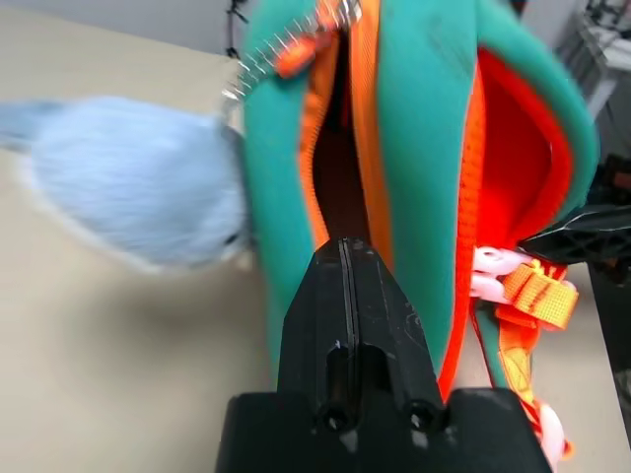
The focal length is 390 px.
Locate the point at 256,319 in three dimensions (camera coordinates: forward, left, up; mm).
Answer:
(301, 46, -63)

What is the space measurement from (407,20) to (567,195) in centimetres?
9.8

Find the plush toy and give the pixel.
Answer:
(128, 187)

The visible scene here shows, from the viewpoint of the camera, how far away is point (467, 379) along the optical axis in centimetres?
28.5

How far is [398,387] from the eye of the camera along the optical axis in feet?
0.214

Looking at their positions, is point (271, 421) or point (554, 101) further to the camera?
point (554, 101)

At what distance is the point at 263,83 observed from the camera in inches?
5.23

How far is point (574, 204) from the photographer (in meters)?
0.166

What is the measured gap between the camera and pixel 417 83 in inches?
4.86

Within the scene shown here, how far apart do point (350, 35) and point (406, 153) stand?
43 mm

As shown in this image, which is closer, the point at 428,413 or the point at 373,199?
the point at 428,413

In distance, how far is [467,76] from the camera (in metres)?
0.123

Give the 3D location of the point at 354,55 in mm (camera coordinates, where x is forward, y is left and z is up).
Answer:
(129, -13, 61)

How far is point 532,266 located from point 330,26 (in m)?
0.145

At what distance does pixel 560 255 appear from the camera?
18.8 centimetres

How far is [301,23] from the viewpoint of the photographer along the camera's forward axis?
0.129m

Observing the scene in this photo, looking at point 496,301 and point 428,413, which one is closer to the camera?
point 428,413
